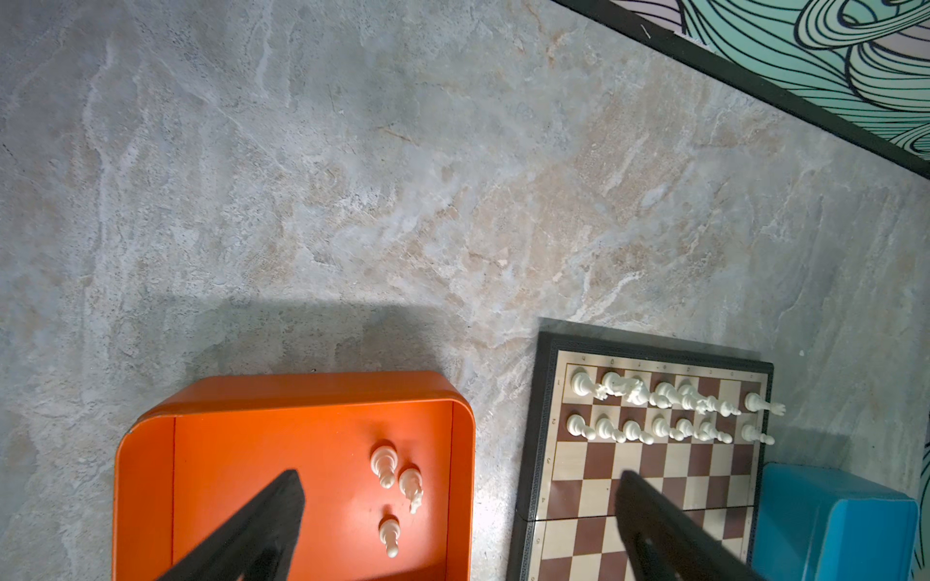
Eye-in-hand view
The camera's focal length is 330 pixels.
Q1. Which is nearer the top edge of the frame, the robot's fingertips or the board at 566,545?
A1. The robot's fingertips.

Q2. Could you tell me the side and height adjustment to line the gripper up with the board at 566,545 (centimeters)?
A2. 9.6 centimeters right and 21.9 centimeters down.

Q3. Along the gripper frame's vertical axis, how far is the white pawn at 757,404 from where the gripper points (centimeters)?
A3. 15.6 centimeters down.

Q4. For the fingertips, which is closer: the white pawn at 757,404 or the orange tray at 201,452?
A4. The orange tray.

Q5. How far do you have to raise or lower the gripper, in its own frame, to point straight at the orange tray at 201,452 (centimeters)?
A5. 9.2 centimeters down.

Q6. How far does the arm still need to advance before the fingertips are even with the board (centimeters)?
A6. Roughly 10.1 centimeters.

